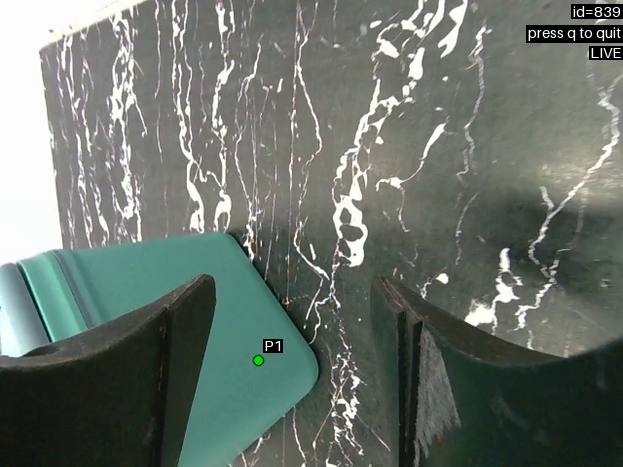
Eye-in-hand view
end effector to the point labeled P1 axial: 0.5 inches
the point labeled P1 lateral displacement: left 1.0 inches
